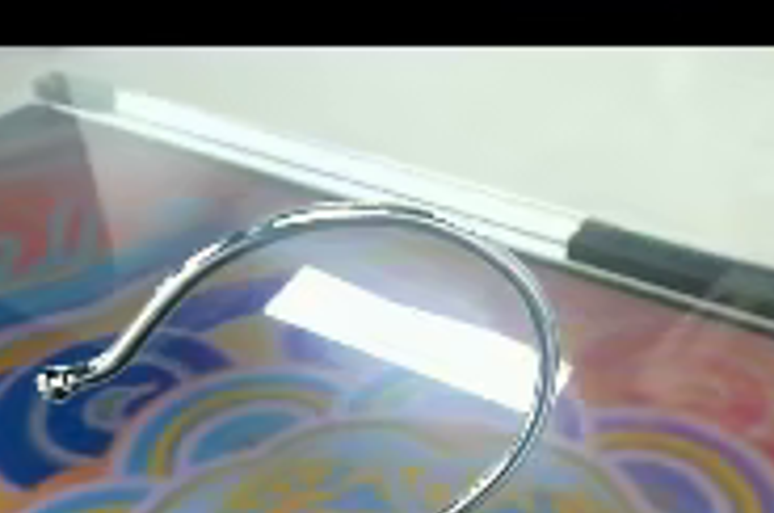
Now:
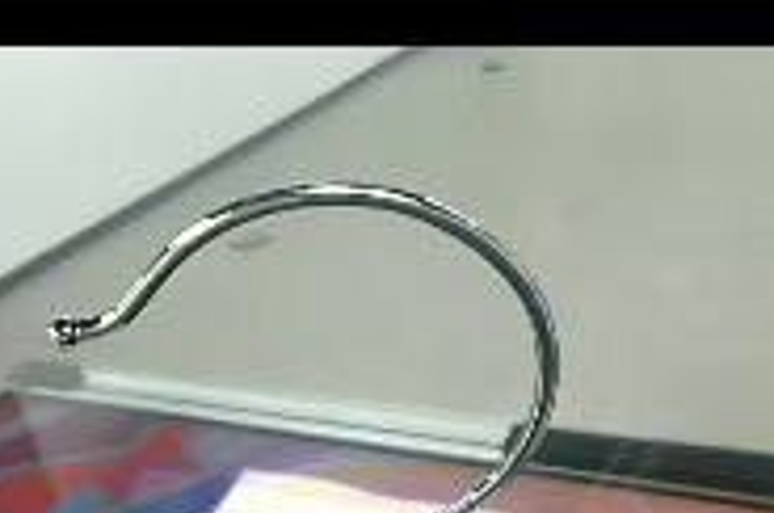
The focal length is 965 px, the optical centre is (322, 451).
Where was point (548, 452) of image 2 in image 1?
[640, 265]
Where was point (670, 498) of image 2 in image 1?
out of view
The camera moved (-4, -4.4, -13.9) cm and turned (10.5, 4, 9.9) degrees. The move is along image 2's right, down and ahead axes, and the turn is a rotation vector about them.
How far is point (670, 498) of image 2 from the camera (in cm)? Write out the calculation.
Match in image 1: out of view, so can't triangulate
Depth by eye ≈ 91.2 cm
